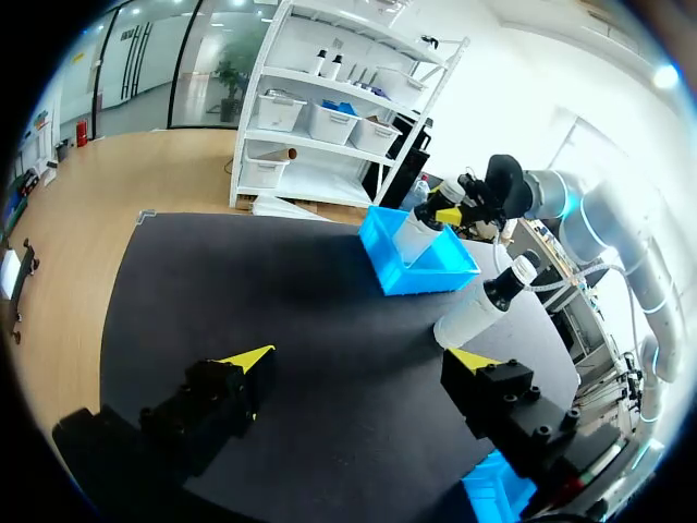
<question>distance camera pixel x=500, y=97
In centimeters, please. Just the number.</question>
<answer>156</answer>
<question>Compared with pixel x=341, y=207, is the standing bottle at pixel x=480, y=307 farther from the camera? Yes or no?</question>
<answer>No</answer>
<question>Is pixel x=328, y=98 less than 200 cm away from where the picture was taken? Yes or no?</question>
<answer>Yes</answer>
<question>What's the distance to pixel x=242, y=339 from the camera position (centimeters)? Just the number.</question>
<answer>25</answer>
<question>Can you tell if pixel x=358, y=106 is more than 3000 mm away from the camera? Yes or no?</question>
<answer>No</answer>
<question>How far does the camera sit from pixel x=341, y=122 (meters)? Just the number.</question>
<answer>1.18</answer>
